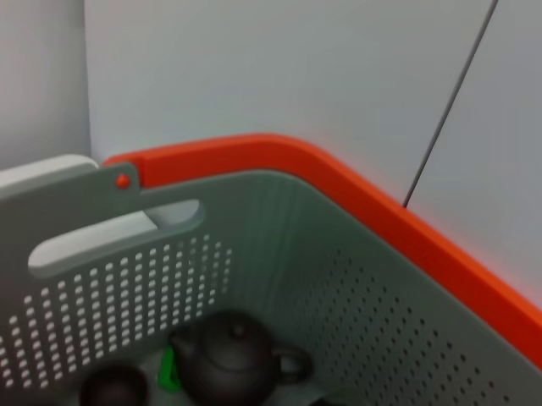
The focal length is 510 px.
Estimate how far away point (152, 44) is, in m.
0.438
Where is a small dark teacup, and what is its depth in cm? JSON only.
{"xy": [114, 388], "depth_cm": 38.7}
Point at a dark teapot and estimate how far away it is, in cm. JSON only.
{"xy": [229, 359], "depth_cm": 38.5}
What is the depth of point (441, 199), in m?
0.302
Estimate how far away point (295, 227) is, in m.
0.370
